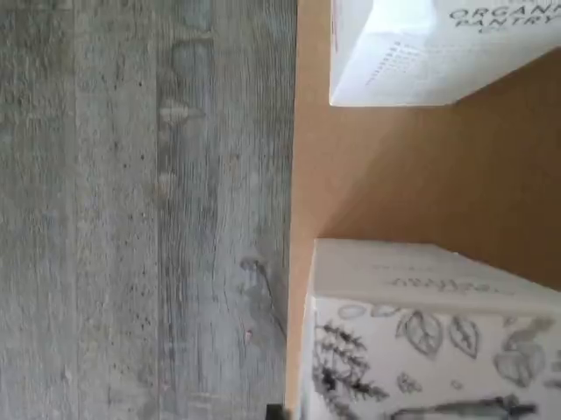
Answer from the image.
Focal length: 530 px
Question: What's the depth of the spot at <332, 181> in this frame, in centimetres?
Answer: 29.0cm

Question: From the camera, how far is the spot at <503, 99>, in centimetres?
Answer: 28.2cm

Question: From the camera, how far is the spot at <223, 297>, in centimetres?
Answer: 36.6cm

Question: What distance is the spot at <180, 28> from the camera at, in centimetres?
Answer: 35.4cm

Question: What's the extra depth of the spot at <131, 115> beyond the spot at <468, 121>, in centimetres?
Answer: 7.3cm

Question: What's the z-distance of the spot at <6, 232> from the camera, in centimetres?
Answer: 36.1cm

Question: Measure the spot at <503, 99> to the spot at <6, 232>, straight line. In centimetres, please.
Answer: 32.4cm

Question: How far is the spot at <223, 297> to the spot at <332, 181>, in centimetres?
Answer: 12.7cm

